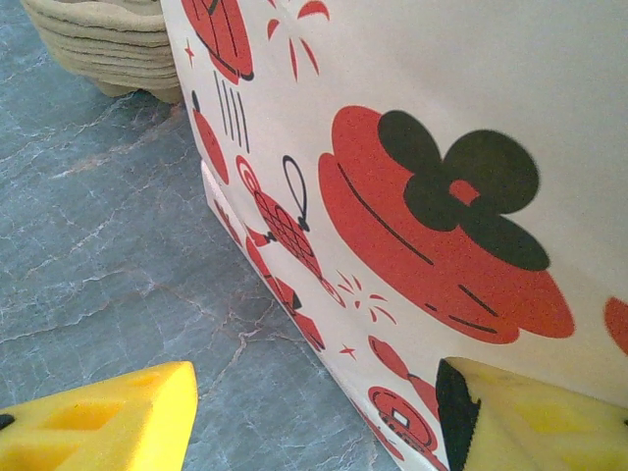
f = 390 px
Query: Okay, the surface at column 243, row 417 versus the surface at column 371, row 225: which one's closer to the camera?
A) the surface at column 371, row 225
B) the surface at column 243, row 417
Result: A)
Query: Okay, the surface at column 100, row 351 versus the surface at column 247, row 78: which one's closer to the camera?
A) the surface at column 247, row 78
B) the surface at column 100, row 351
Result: A)
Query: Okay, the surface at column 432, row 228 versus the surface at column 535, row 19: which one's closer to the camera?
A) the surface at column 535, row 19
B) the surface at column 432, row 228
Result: A)
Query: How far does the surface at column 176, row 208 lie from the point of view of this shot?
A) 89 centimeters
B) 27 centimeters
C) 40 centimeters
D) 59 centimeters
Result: B)
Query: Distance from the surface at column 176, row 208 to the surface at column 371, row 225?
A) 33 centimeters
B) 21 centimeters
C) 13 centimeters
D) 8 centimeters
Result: B)
